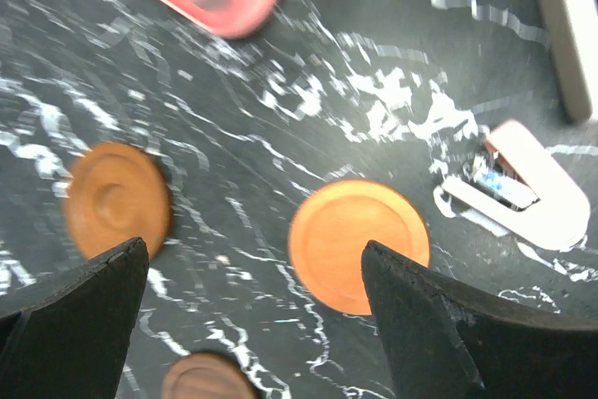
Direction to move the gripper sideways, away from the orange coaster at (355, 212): left.
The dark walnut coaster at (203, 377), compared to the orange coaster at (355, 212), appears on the left side in the image.
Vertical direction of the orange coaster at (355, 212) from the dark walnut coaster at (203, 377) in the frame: up
